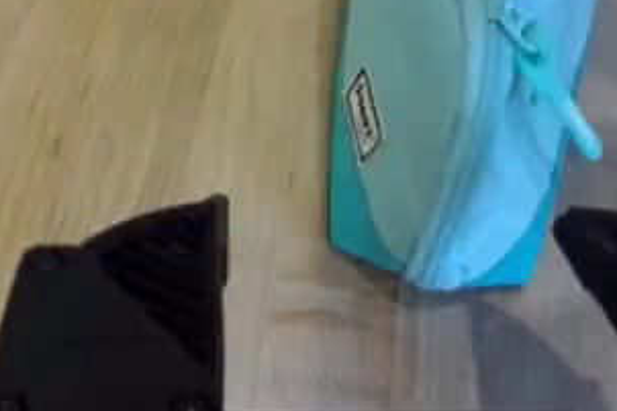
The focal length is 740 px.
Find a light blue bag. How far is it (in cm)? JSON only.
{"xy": [458, 115], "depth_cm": 22.4}
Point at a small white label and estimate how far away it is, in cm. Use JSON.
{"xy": [362, 109], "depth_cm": 27.4}
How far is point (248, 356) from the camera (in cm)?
26.6
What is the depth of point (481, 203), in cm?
23.9
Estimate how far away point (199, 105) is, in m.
0.32
